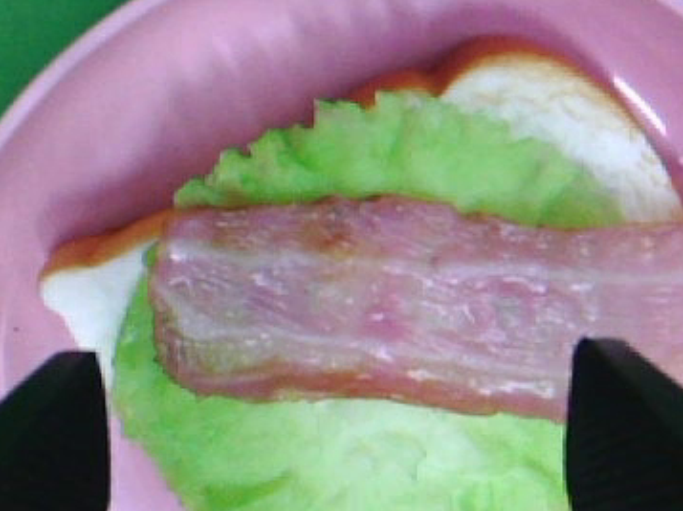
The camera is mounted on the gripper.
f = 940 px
Prompt: In this image, how far are the gripper's fingertips from the bacon at (383, 299) in centimetres? No need to be exact.
Response: 8 cm

Prompt: If the jaws kept going straight ahead, would they pass within 1.7 cm of the pink plate at (222, 52)? (Y/N)
Response: N

Prompt: Operator question: how far should I jog the arm left/right and up/down to center on the lettuce at (358, 502) in centimetres? No need to be exact.
Response: right 1 cm, down 7 cm

